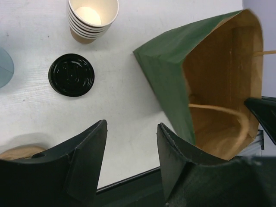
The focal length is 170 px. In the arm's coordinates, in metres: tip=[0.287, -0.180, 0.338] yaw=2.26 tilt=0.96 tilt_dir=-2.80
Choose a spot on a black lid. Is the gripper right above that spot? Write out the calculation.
Black lid: pixel (71, 75)
Where the gripper would land: (83, 111)
Error right in the image ≈ -0.034 m
Error up in the image ≈ 0.081 m
Image right, in the arm's axes = (cos(yaw), sin(yaw)) = (cos(2.26), sin(2.26)) = (-0.636, 0.772)
Image up, in the arm's axes = (-sin(yaw), cos(yaw)) = (-0.772, -0.636)
Move = error right × image right + error up × image up = -0.034 × (-0.636, 0.772) + 0.081 × (-0.772, -0.636) = (-0.041, -0.078) m
Goal = tip + move = (0.287, -0.180) + (-0.041, -0.078) = (0.246, -0.258) m
Distance to move = √((-0.041)² + (-0.078)²) = 0.088 m
Lined up (within 0.02 m)? 0.088 ≥ 0.02, so no
